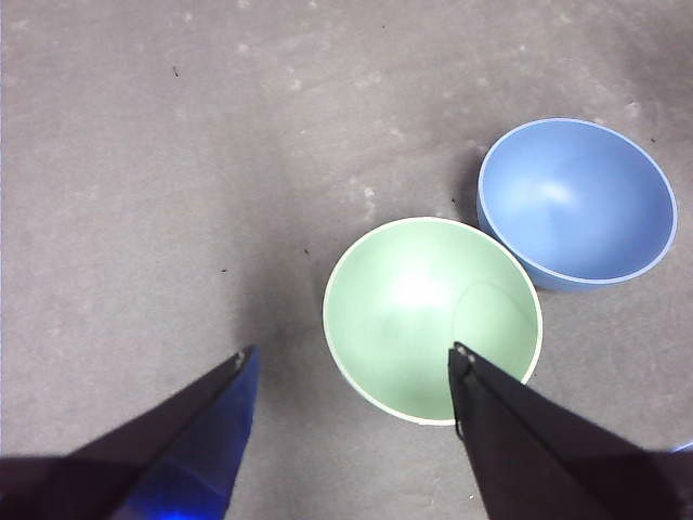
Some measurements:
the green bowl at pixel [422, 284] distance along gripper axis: 260 mm
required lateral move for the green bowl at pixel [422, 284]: right
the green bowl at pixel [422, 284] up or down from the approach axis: down
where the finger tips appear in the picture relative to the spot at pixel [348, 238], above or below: below
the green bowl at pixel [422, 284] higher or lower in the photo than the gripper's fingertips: higher
